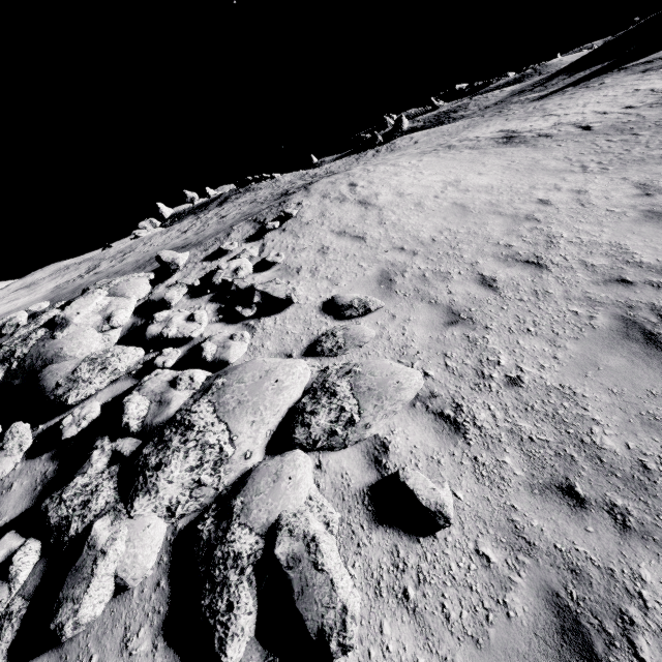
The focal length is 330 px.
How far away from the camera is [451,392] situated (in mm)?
4750

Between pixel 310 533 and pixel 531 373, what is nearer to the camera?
pixel 310 533

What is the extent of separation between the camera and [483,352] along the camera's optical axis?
204 inches

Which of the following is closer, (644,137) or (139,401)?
(139,401)

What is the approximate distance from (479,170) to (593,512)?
1217 cm

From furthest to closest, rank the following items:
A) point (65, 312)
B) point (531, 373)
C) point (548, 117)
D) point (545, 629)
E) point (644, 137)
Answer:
1. point (548, 117)
2. point (644, 137)
3. point (65, 312)
4. point (531, 373)
5. point (545, 629)

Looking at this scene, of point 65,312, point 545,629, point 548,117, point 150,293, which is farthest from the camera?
point 548,117

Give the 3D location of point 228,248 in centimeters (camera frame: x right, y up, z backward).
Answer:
(-300, 240, -966)

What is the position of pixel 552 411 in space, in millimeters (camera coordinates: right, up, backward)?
(2825, -1021, -4215)

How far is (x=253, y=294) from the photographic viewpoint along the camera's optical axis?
722 centimetres

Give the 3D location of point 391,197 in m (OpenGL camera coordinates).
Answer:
(2.03, 4.48, -11.08)

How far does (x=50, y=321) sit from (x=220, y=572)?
7.88 metres

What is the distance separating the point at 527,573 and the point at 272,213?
11752 millimetres

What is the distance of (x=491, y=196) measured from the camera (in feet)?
31.6

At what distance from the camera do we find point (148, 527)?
397 cm

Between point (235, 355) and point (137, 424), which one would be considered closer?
point (137, 424)

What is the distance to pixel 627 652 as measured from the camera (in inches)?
100

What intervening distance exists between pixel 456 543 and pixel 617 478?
181cm

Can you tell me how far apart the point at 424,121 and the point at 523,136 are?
197 feet

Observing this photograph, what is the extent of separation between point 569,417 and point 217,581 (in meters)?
4.43

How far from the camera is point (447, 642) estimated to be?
286cm

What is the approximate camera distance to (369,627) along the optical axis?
303 cm

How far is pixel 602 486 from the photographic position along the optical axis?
11.2 feet
